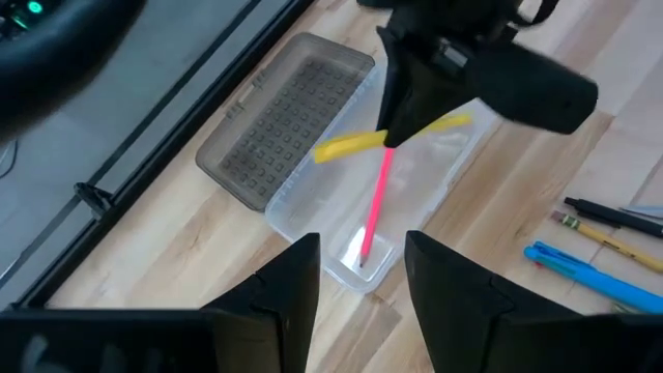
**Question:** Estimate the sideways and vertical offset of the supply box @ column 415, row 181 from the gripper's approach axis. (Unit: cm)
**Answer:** right: 7.1; down: 5.2

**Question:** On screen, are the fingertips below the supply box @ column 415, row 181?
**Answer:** yes

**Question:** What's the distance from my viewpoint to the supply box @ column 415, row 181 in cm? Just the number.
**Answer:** 33.6

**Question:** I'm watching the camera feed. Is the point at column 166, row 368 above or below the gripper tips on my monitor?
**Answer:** below

